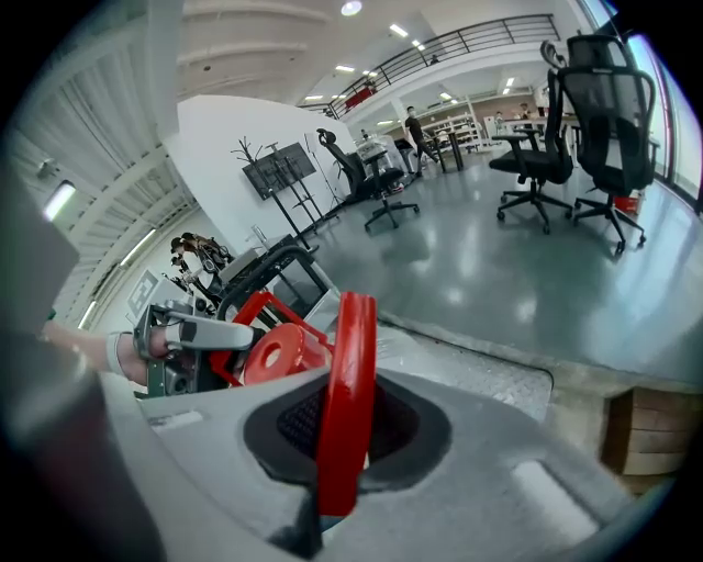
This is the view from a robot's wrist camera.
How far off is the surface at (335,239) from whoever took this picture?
217.8 centimeters
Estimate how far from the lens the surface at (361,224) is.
218.5 centimeters
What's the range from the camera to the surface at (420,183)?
262.9 centimeters
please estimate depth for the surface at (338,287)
130.7 centimeters
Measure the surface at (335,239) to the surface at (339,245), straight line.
26.0 centimeters
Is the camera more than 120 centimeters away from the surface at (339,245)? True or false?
true
